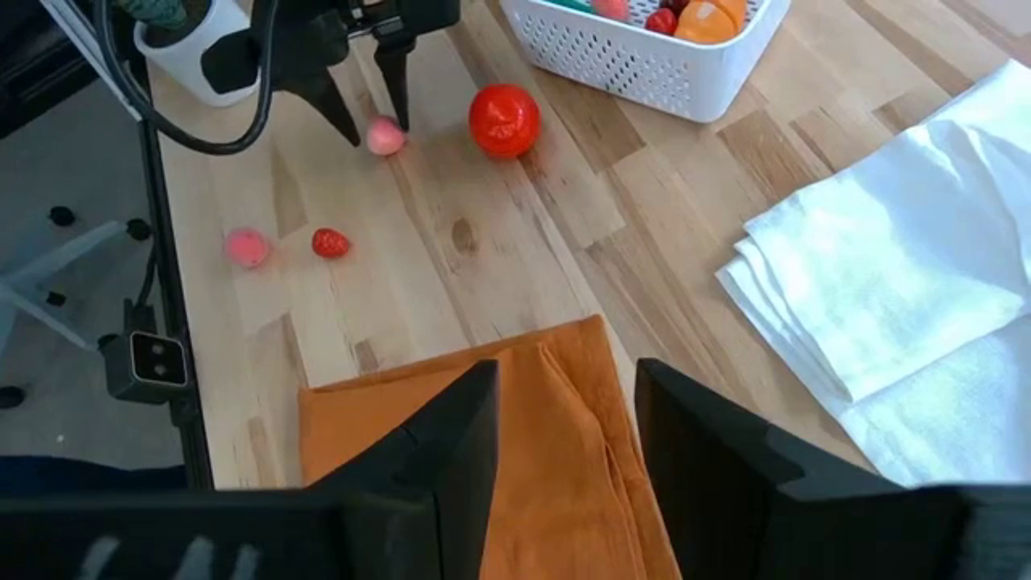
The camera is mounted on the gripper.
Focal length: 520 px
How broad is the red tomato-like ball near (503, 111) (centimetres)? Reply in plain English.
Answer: The red tomato-like ball near (503, 111): about 5.2 cm.
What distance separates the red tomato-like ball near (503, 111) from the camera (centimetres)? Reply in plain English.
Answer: About 38.3 cm from the camera.
